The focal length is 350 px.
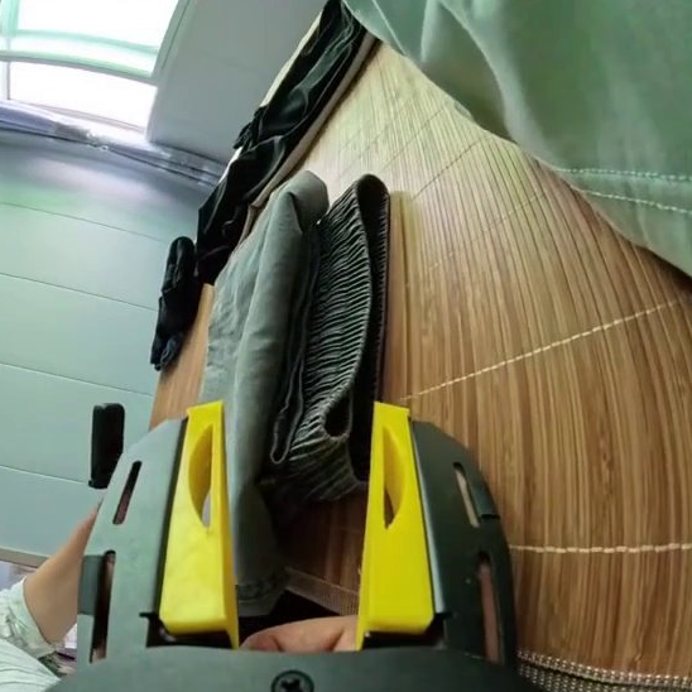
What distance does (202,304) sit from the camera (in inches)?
36.61

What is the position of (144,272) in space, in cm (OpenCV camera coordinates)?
(-131.9, -55.0, 212.0)

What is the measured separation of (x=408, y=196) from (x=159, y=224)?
259.9 cm

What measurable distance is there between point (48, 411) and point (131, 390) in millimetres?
513

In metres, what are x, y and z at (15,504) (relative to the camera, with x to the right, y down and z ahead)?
(-1.733, 0.744, 1.177)

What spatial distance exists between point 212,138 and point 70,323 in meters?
1.55

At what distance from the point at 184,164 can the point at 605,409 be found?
2808 millimetres

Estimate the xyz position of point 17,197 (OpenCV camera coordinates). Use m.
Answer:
(-2.185, -1.196, 1.684)

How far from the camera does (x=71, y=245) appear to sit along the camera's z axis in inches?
72.94

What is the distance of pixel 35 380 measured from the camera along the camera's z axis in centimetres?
148.0

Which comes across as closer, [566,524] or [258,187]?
[566,524]

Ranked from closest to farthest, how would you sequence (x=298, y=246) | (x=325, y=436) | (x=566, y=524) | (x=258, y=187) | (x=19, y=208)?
(x=566, y=524)
(x=325, y=436)
(x=298, y=246)
(x=258, y=187)
(x=19, y=208)

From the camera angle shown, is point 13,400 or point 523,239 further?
point 13,400

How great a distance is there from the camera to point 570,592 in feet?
0.26

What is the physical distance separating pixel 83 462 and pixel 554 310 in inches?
83.68

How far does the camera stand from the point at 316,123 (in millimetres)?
489

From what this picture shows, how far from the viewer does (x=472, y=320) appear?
16.1cm

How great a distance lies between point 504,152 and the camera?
17.3cm

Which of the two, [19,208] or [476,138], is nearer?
[476,138]

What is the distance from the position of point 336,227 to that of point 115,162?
283.6cm

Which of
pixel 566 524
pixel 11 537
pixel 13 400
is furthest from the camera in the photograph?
pixel 13 400

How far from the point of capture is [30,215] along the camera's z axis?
172.5 cm

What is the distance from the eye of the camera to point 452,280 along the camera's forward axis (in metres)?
0.18
